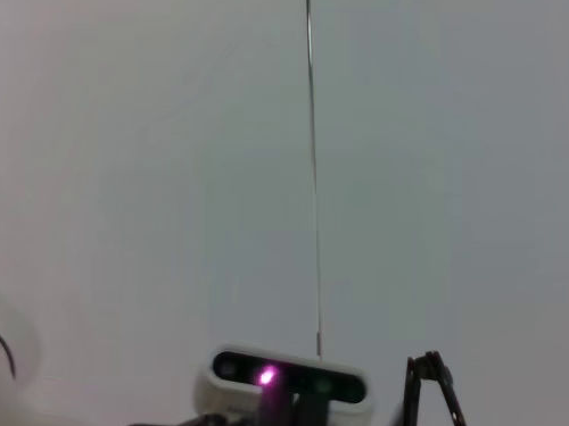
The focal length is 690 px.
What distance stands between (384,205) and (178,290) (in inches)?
8.69

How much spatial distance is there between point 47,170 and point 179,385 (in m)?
0.258

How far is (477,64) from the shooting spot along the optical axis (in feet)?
2.233

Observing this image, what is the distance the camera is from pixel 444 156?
675 millimetres

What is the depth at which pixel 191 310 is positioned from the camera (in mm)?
685

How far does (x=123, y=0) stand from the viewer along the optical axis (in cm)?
73.7

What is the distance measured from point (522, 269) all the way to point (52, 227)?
467 millimetres

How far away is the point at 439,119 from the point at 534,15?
139mm

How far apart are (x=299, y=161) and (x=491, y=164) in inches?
7.44

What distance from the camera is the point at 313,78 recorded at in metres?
0.701

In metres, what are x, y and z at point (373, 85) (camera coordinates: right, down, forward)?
(0.090, -0.129, 0.693)

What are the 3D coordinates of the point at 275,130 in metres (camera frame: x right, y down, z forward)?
(-0.009, -0.084, 0.701)

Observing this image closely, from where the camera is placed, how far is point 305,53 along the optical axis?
2.315 ft

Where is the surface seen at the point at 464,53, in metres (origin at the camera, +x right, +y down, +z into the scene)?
(0.180, -0.160, 0.683)

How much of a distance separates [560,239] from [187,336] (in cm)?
37.3

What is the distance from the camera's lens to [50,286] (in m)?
0.705

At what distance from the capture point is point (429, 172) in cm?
67.5

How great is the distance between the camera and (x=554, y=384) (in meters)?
0.639
